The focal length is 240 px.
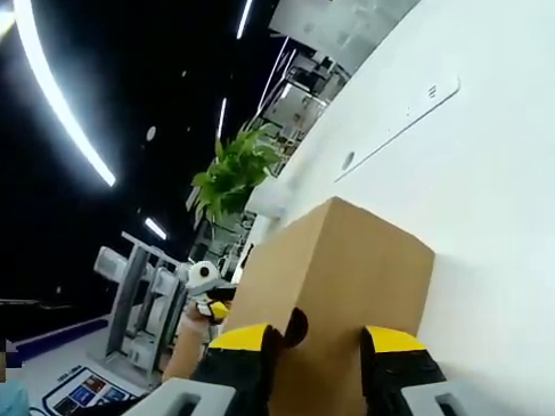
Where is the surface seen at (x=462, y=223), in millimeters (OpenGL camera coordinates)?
(130, -10, -133)

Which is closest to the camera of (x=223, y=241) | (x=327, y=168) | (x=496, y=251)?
(x=496, y=251)

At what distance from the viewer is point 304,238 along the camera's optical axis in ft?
0.43

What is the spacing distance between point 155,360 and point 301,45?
18.843ft

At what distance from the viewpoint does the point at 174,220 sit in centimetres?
440.2

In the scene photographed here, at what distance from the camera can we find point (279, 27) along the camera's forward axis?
157.35 inches

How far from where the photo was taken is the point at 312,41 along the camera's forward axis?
4002 mm

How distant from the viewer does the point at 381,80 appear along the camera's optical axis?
1.495ft

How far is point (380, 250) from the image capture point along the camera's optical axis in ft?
0.41

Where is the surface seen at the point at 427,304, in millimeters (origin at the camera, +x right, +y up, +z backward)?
(103, -67, -132)

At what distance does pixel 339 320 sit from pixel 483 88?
0.790ft

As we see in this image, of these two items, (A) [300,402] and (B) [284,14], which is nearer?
(A) [300,402]

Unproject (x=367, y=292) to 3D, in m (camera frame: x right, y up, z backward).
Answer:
(0.048, -0.045, -0.116)

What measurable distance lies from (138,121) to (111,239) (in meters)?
1.58

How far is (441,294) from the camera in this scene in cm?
12.5

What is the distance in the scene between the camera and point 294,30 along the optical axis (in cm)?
394.9

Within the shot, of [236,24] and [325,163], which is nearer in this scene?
[325,163]

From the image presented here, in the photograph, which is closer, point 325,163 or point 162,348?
point 325,163

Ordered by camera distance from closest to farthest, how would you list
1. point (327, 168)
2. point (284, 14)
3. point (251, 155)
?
point (327, 168)
point (251, 155)
point (284, 14)

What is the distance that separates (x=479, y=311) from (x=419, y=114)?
24.5cm

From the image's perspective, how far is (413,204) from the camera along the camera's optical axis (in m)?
0.20

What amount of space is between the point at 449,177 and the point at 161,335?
274.6 centimetres

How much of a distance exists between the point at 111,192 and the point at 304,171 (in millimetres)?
2696
